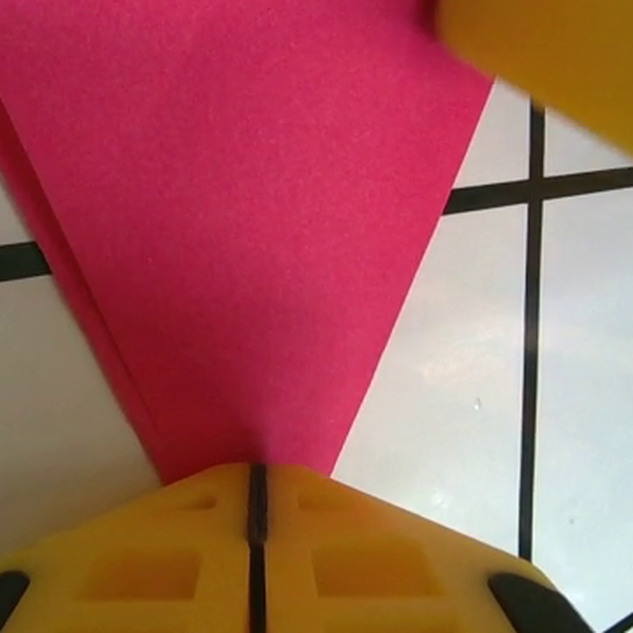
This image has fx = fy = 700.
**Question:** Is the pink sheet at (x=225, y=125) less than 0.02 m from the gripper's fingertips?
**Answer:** no

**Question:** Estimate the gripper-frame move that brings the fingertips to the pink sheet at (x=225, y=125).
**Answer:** left: 0.004 m / up: 0.048 m / forward: 0.013 m

